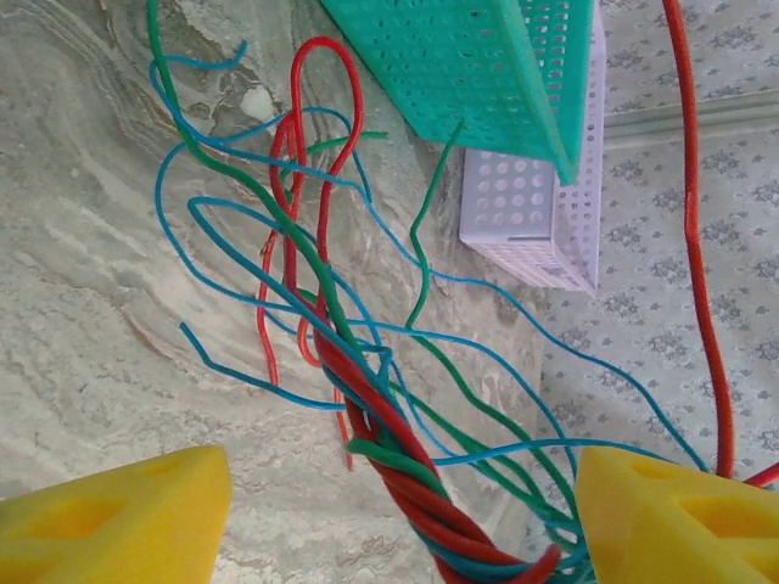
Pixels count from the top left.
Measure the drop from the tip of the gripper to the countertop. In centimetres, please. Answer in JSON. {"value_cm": 11.6}
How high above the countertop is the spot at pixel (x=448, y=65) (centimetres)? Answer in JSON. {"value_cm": 6.0}
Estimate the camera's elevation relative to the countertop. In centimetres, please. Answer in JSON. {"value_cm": 16.1}
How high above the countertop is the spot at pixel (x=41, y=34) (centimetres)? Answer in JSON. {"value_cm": 0.0}
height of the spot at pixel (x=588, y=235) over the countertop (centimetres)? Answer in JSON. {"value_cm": 7.1}
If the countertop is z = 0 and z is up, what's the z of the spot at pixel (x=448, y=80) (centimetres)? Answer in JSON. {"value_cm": 5.5}
